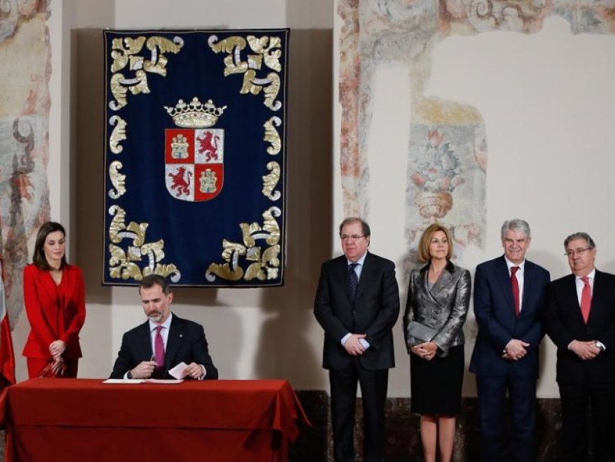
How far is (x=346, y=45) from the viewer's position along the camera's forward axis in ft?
25.5

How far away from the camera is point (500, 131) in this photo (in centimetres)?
779

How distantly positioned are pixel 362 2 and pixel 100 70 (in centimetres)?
238

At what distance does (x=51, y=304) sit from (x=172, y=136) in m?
1.74

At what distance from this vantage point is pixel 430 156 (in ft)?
25.4

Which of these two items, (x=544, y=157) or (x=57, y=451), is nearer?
(x=57, y=451)

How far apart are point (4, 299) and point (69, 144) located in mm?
1440

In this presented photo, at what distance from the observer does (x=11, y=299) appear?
790 cm

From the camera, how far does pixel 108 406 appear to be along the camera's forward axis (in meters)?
5.37

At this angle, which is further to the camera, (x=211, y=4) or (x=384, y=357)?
(x=211, y=4)

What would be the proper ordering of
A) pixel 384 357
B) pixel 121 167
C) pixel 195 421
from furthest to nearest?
pixel 121 167
pixel 384 357
pixel 195 421

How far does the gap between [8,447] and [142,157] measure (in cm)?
309

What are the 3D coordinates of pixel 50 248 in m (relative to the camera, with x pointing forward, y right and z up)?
(7.02, -1.86, -0.13)

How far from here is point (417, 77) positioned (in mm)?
7793

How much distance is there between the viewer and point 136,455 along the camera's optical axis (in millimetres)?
5380

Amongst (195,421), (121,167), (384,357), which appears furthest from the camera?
(121,167)

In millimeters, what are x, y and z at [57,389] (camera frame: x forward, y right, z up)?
(5409, -1396, -880)

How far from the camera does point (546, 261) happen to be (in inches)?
305

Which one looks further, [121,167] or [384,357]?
[121,167]

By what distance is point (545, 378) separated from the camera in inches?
305

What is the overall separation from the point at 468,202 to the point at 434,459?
81.6 inches

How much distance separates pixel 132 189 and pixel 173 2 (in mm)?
1769

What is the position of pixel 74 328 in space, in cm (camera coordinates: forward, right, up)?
(704, -169, -70)
